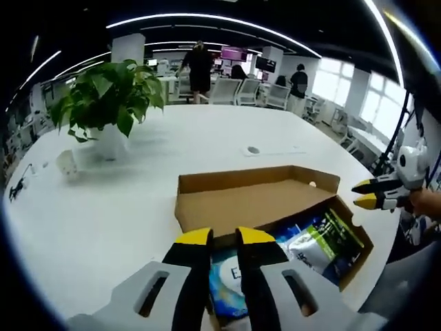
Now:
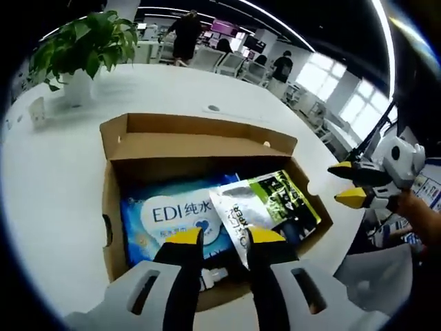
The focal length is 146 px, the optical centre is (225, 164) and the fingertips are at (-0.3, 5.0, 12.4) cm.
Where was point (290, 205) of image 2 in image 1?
[340, 240]
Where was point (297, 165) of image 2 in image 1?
[342, 202]
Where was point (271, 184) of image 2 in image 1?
[322, 224]
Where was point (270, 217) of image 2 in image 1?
[326, 256]
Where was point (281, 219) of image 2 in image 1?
[334, 255]
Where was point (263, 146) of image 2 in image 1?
[309, 186]
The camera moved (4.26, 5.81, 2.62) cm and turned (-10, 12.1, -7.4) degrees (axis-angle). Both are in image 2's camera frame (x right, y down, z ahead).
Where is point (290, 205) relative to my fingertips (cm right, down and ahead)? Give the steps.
Match in image 1: (340, 240)
Lens distortion: too large to triangulate
Estimated depth: about 20.0 cm
Right of the camera: about 9.8 cm
Down from the camera: about 6.3 cm
From the fingertips = (right, down, depth) - fingertips = (9.8, 6.3, 20.0) - (-0.3, 5.0, 12.4) = (10.1, 1.3, 7.6) cm
Would the fingertips close on that exact spot? no
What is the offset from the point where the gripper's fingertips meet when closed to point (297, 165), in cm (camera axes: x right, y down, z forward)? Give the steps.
Match in image 1: (342, 202)
Lens distortion: too large to triangulate
Estimated depth: about 24.5 cm
Right of the camera: about 13.1 cm
Down from the camera: about 0.3 cm
From the fingertips = (right, down, depth) - fingertips = (13.1, 0.3, 24.5) - (-0.3, 5.0, 12.4) = (13.4, -4.7, 12.1) cm
Would the fingertips close on that exact spot? no
